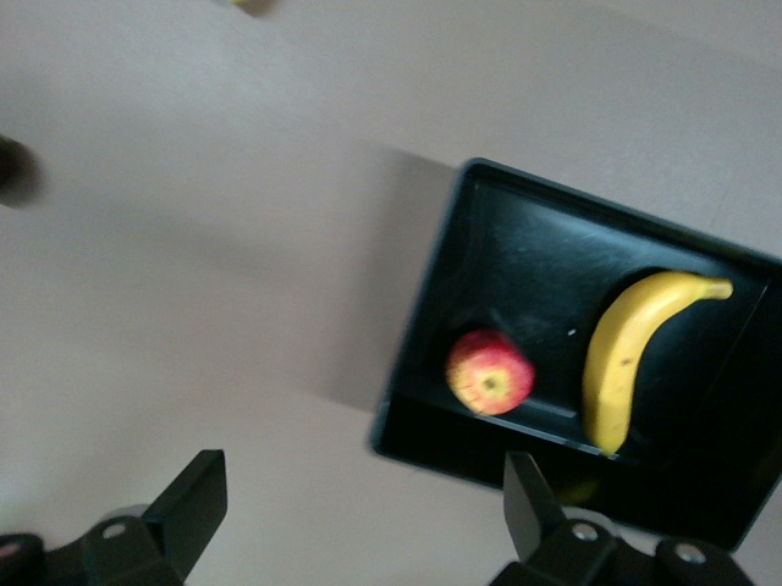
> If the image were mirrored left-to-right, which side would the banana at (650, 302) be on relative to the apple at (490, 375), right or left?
left
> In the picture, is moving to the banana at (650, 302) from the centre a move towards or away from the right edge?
towards
